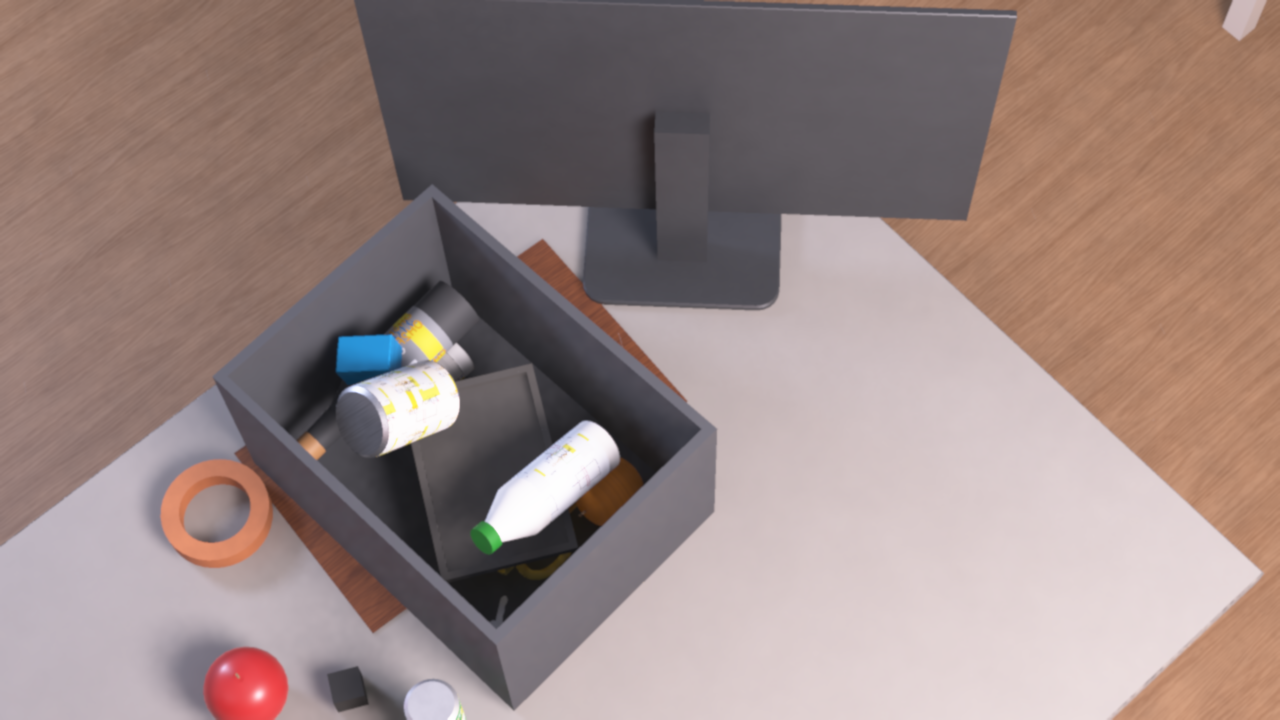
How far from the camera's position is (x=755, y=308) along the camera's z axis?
7.532 ft

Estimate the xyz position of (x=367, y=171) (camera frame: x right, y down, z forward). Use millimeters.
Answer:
(-408, -282, 3093)

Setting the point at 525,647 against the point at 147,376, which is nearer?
the point at 525,647

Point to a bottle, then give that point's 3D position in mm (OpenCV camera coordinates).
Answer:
(547, 486), at (-90, 124, 2019)

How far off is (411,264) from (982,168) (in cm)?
117.7

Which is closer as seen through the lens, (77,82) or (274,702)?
(274,702)

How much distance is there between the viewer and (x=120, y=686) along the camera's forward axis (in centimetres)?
213.2

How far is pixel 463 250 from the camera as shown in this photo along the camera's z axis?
2170 millimetres

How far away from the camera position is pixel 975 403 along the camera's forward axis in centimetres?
225.1

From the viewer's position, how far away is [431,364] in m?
2.108

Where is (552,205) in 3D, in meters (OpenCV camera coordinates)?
(-0.096, -0.170, 2.275)

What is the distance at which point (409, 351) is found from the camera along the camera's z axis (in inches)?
85.38

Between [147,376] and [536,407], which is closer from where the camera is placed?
[536,407]

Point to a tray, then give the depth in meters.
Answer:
[482,466], 2.134 meters

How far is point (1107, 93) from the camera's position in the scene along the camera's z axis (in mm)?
3126

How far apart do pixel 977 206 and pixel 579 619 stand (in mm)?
1223

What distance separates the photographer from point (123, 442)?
290.9 centimetres

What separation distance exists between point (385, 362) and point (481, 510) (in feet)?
0.592

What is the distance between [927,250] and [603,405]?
968mm
